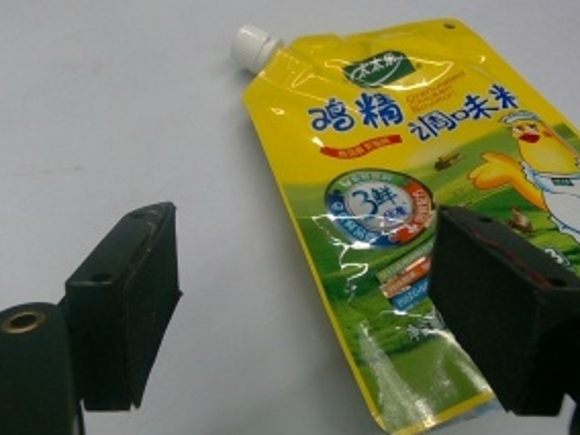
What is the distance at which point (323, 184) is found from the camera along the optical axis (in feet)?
0.59

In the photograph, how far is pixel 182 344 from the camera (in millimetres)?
156

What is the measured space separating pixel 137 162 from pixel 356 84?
0.370 ft

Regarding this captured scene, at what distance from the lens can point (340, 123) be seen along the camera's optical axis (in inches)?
8.03

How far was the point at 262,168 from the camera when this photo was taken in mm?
202

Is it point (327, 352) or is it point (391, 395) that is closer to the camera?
point (391, 395)

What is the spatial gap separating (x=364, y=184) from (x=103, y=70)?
0.504 ft

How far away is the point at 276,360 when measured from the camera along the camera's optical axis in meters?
0.15

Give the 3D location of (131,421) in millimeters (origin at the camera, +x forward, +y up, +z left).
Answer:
(140, -66, 51)

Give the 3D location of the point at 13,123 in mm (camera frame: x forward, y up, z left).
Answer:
(205, 46, 134)

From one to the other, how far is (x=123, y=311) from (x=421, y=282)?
10.6 centimetres

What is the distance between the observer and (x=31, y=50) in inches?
9.27

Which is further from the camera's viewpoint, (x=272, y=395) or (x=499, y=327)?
(x=272, y=395)

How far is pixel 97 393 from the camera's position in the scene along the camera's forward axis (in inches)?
2.72

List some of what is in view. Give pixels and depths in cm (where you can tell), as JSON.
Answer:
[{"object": "pouch", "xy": [450, 199]}, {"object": "cap", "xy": [254, 45], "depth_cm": 22.9}]

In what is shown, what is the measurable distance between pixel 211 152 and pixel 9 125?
10.0 centimetres

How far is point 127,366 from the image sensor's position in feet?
0.23

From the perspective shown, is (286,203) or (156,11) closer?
(286,203)
